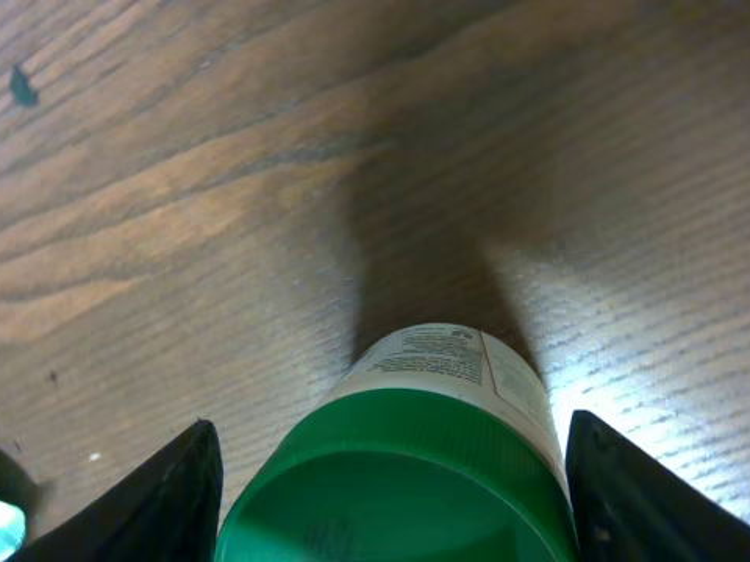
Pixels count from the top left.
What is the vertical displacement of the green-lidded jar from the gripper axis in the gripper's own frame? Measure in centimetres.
Up 1.4 cm
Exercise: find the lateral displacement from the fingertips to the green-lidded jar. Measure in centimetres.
Right 1.0 cm
